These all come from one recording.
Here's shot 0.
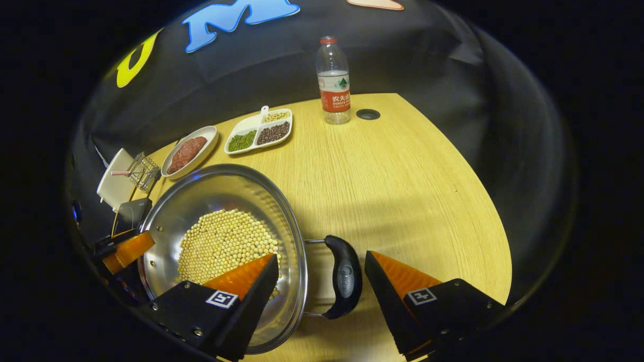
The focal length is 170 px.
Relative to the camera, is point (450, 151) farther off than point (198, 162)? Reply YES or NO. NO.
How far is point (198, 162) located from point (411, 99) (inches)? About 26.0 inches.
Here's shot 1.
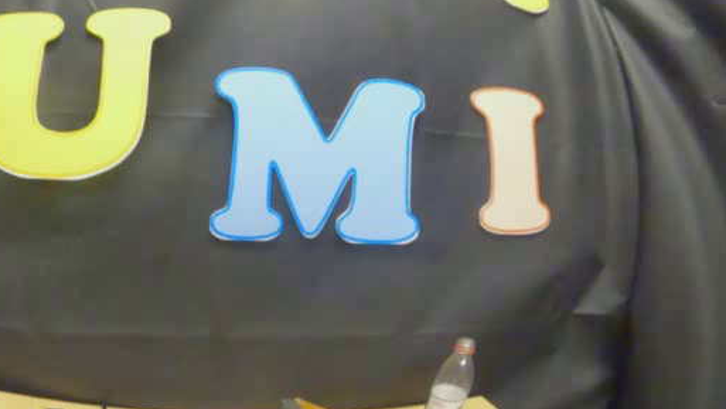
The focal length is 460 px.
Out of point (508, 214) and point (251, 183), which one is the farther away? Point (508, 214).
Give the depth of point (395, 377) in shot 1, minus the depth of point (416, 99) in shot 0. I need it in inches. 12.0 inches.
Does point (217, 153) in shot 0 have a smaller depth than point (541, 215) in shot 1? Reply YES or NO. YES.
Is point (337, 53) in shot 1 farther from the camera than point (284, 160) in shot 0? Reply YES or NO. YES.
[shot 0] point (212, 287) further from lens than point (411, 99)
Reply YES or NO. NO.
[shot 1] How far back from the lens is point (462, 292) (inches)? About 32.2 inches.
